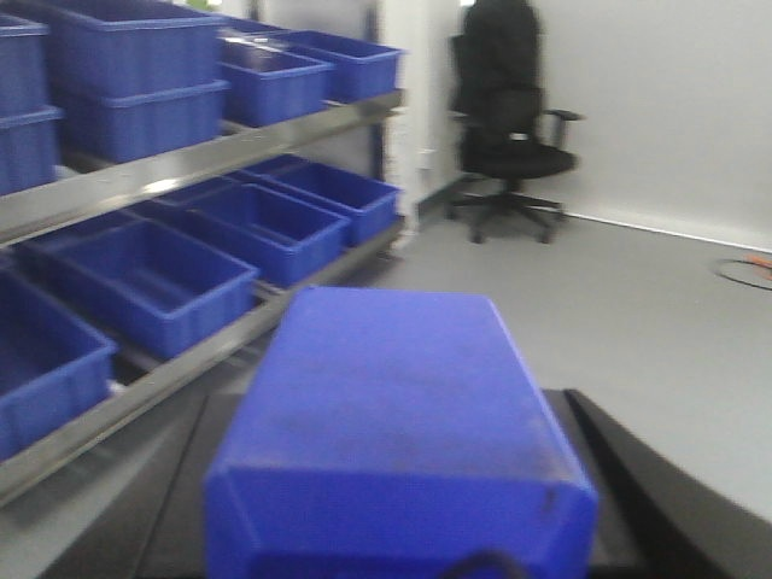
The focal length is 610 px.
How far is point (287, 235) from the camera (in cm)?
230.0
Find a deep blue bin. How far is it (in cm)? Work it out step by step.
Position in the image: (395, 445)
Edge pixels: (227, 433), (562, 433)
Span in pixels = 562 - 227 = 335 px
Physical span ~ 4.2 cm
Depth = focal length * physical span / span in pixels = 610 * 4.2 / 335 = 7.6 cm
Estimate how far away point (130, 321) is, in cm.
160.5
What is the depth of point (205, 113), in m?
1.517
